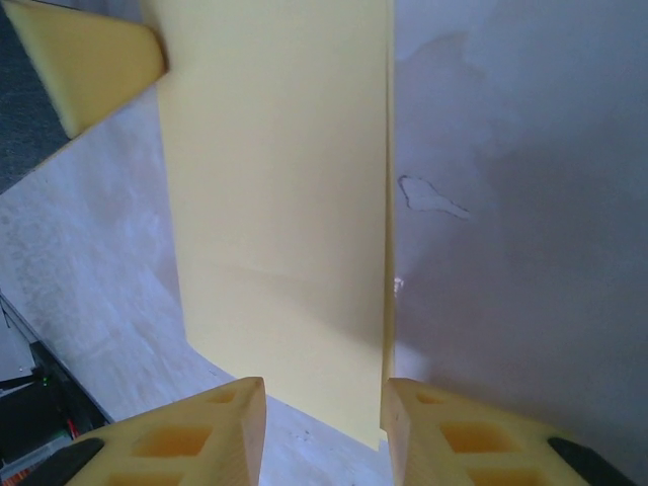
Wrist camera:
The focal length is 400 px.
* **the spot at pixel column 324, row 133 observed depth (centimeters):** 9.6
* **viewer distance to the spot at pixel column 496, row 417 (centimeters):** 7.1
* **estimated depth of the spot at pixel column 122, row 82 (centimeters):** 12.0
* **extra depth of the spot at pixel column 36, row 124 over the spot at pixel column 519, row 139 (centimeters):** 4.3
* **the spot at pixel column 395, row 165 camera range (centimeters):** 8.6
* **the spot at pixel column 563, row 180 distance from lens (centimeters):** 6.5
